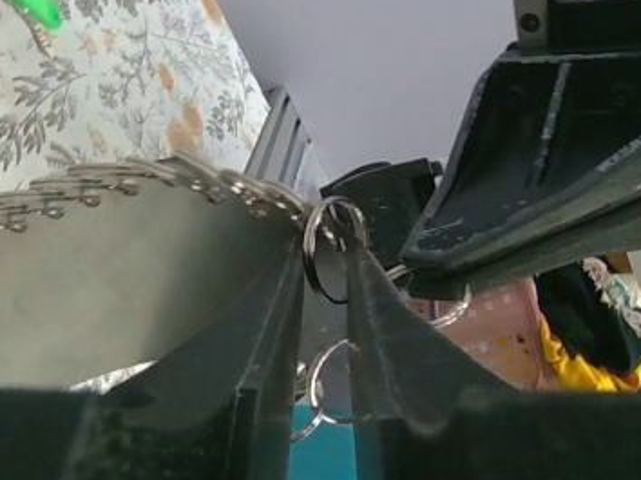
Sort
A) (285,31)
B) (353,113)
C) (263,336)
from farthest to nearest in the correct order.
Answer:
(353,113) > (285,31) > (263,336)

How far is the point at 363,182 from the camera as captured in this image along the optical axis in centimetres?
47.9

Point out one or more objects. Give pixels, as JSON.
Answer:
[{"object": "thin metal keyring", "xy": [334, 223]}]

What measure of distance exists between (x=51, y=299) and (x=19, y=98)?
225mm

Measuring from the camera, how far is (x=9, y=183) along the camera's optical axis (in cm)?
32.2

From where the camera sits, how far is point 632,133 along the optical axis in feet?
0.586

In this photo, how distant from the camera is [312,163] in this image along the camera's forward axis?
809mm

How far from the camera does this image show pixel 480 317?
88.5 centimetres

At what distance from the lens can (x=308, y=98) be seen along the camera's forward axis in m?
0.791

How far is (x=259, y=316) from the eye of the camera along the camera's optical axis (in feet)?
0.347

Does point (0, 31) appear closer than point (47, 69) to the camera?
Yes

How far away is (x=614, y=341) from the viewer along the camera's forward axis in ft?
2.826

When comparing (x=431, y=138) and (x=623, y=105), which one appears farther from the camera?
(x=431, y=138)

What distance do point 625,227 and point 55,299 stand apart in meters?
0.133

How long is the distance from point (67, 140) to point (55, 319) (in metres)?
0.239

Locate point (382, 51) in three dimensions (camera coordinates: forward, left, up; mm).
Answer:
(756, -69, 206)

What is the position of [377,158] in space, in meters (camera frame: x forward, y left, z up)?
(0.830, -0.068, 0.097)

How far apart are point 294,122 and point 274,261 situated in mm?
667
